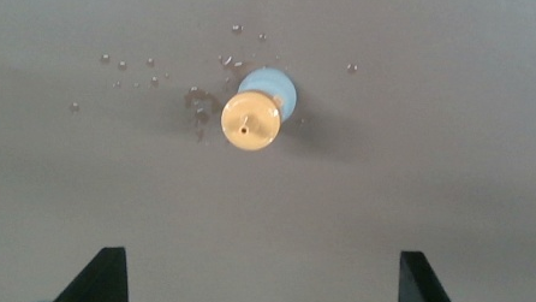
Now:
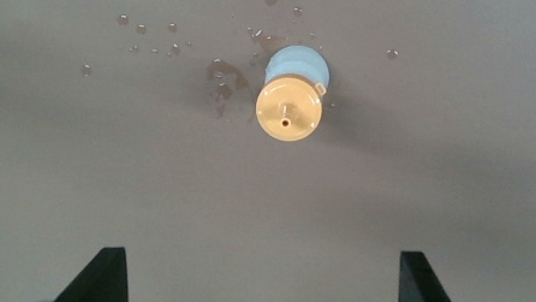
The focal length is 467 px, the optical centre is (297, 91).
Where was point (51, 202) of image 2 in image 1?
[48, 236]
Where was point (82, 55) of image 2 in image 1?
[70, 95]
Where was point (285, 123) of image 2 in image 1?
[243, 130]
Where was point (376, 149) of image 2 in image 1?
[347, 158]
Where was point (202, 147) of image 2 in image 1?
[186, 170]
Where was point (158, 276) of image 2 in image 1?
[153, 299]
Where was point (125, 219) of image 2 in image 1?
[119, 246]
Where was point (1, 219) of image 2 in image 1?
[3, 257]
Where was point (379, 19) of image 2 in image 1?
[336, 38]
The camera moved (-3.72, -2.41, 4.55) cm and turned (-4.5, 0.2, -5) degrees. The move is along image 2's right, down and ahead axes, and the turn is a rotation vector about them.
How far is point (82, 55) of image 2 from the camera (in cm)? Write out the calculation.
Same point in image 1: (70, 95)
Lens distortion: small
With the camera's turn undone = (70, 95) rotated by (4.5, -0.2, 5) degrees = (69, 38)
Shift in y = 38 - 55 = -17 px
Pixels from centre = 38 - 91 = -53 px
Depth = (focal length * move down - pixels from centre * move ahead) / shift = (467 * (-2.41) - (-53) * 4.55) / (-17) = (-1125.47 - (-241.15)) / (-17) = -884.32 / (-17) = 52.0 cm
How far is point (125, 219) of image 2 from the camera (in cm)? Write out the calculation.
Same point in image 1: (119, 246)
Lens distortion: small
With the camera's turn undone = (119, 246) rotated by (4.5, -0.2, 5) degrees = (110, 191)
Shift in y = 191 - 219 = -28 px
Pixels from centre = 191 - 91 = 100 px
Depth = (focal length * move down - pixels from centre * move ahead) / shift = (467 * (-2.41) - 100 * 4.55) / (-28) = (-1125.47 - 455) / (-28) = -1580.47 / (-28) = 56.4 cm
